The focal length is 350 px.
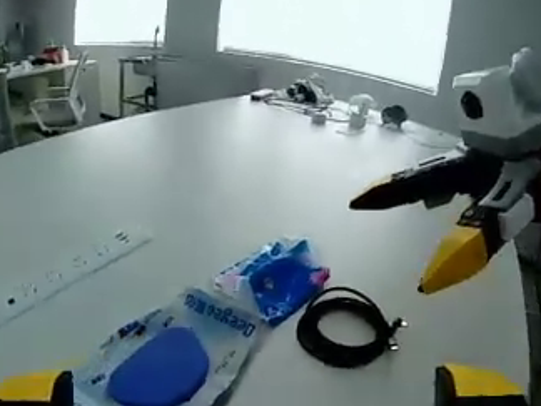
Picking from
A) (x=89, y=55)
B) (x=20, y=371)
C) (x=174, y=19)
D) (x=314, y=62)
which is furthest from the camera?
(x=89, y=55)

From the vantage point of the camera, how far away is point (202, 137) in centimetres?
96.6

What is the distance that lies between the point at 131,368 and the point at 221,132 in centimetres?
83.7

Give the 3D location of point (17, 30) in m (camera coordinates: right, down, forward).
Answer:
(-4.103, -2.917, 4.169)

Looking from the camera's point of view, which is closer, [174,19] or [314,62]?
[314,62]

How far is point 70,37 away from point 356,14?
3607 mm

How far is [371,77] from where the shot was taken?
2.182 meters

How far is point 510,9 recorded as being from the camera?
60.06 inches

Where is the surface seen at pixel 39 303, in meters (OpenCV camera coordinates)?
(-0.278, 0.118, 0.345)

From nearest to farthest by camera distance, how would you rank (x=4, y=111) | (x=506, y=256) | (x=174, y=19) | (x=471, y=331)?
(x=471, y=331)
(x=506, y=256)
(x=4, y=111)
(x=174, y=19)

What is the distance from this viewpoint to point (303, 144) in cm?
103.6

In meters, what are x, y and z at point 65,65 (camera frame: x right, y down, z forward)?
(-1.862, -1.291, 2.673)

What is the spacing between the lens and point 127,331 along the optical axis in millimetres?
332

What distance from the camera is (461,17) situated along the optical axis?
172.1cm

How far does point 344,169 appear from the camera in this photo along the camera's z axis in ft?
2.907

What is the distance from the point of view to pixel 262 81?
2604 mm

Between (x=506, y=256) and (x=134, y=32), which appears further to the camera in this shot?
(x=134, y=32)

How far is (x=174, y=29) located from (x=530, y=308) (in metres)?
3.450

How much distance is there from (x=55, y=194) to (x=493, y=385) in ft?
2.271

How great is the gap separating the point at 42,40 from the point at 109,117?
2.155 meters

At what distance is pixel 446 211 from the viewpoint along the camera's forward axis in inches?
29.44

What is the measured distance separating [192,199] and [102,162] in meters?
0.274

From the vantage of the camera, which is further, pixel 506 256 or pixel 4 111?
pixel 4 111
